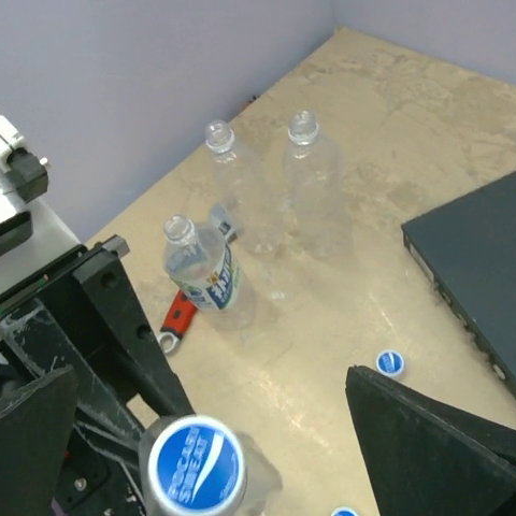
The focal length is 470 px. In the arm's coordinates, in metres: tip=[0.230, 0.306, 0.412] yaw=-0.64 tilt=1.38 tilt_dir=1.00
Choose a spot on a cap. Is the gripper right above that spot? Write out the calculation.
Cap: pixel (196, 468)
Spot straight below the gripper: below the image
Error right in the image ≈ -0.008 m
Error up in the image ≈ -0.025 m (measured in the arm's xy plane; from this camera angle, the point appears above the landing spot)
Image right, in the arm's axes = (cos(yaw), sin(yaw)) = (cos(-0.64), sin(-0.64)) = (0.802, -0.597)
Image up, in the arm's axes = (-sin(yaw), cos(yaw)) = (0.597, 0.802)
Move = error right × image right + error up × image up = -0.008 × (0.802, -0.597) + (-0.025) × (0.597, 0.802) = (-0.021, -0.015) m
New position = tip + move = (0.230, 0.306) + (-0.021, -0.015) = (0.209, 0.291) m
Length of the move = √((-0.021)² + (-0.015)²) = 0.026 m
Lined up (within 0.02 m)? 0.026 ≥ 0.02, so no
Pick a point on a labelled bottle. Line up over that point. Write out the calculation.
Labelled bottle: pixel (206, 270)
Spot straight below the gripper: below the image
Error right in the image ≈ -0.096 m
Error up in the image ≈ 0.231 m
Image right, in the arm's axes = (cos(yaw), sin(yaw)) = (cos(-0.64), sin(-0.64)) = (0.802, -0.597)
Image up, in the arm's axes = (-sin(yaw), cos(yaw)) = (0.597, 0.802)
Move = error right × image right + error up × image up = -0.096 × (0.802, -0.597) + 0.231 × (0.597, 0.802) = (0.061, 0.243) m
New position = tip + move = (0.230, 0.306) + (0.061, 0.243) = (0.291, 0.549) m
Length of the move = √(0.061² + 0.243²) = 0.251 m
Already lined up (within 0.02 m)? 0.251 ≥ 0.02, so no
